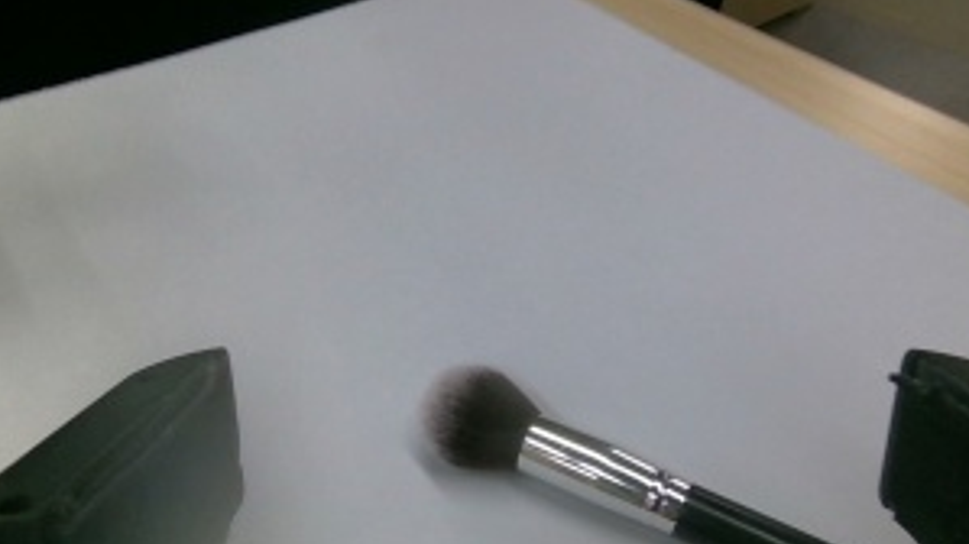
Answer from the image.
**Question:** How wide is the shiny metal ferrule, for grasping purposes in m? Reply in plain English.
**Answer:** Looks like 0.018 m.

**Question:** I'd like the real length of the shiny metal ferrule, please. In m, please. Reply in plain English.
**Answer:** My estimate is 0.049 m.

